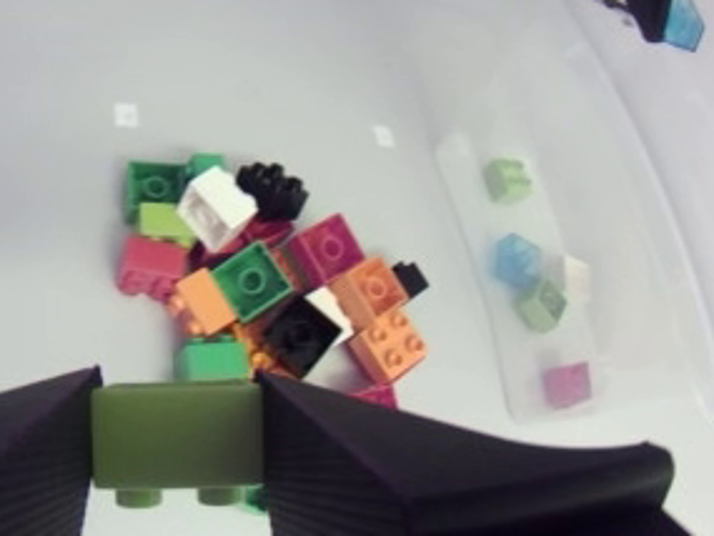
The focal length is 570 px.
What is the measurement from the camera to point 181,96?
0.363m

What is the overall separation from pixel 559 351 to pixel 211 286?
0.224 m

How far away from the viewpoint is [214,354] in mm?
274

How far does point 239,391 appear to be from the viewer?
0.311 ft

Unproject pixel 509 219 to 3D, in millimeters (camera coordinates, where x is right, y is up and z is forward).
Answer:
(109, 32, 390)

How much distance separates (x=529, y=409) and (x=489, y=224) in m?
0.133

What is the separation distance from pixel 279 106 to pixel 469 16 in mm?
323

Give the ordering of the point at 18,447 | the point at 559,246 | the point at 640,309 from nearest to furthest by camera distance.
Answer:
the point at 18,447
the point at 640,309
the point at 559,246

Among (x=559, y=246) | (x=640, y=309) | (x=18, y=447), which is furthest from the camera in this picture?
(x=559, y=246)

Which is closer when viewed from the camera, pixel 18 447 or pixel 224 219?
pixel 18 447

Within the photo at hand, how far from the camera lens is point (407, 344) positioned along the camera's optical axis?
31.9 centimetres

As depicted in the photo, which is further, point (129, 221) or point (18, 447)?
point (129, 221)

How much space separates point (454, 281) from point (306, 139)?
0.489 ft

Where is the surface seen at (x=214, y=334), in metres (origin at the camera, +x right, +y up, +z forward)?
(-0.072, -0.034, 0.284)

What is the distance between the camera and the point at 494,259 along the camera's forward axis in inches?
16.05

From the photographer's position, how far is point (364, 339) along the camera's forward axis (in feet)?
1.028

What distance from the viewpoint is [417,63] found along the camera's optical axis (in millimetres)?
507

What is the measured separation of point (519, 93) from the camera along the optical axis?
36.3cm

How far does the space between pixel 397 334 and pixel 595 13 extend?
274 millimetres

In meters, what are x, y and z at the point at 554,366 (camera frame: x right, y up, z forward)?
(0.133, -0.064, 0.358)

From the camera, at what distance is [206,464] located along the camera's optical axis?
9.3cm

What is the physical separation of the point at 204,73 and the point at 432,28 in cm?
27.5

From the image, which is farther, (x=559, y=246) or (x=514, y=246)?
(x=514, y=246)
